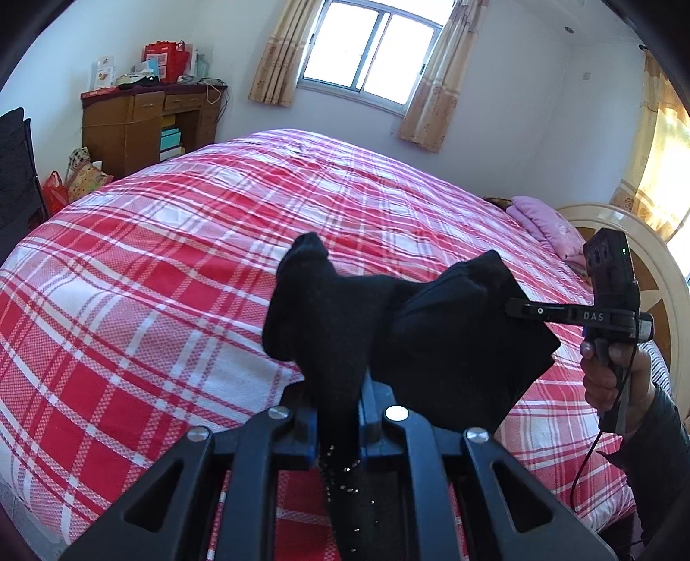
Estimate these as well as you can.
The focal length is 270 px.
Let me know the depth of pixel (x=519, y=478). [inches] About 1.8 inches
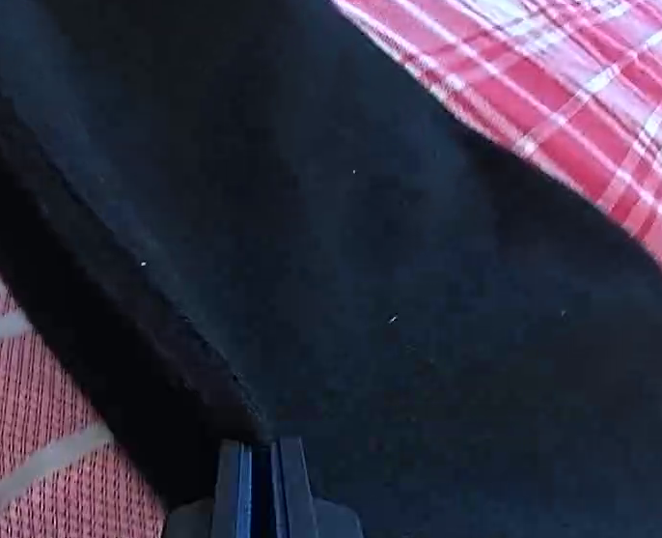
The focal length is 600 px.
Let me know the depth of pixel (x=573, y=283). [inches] About 7.2 inches
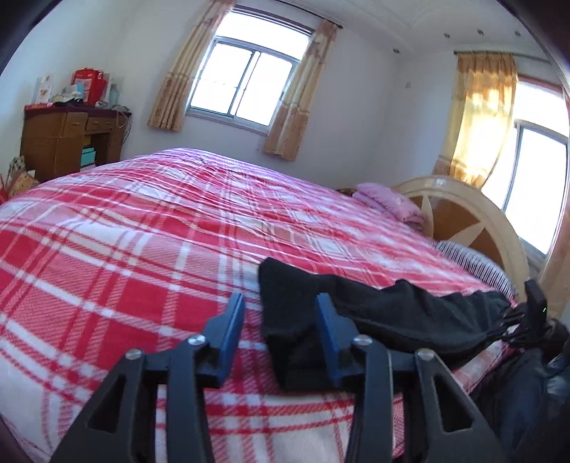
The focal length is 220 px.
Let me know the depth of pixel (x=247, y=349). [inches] About 5.1 inches
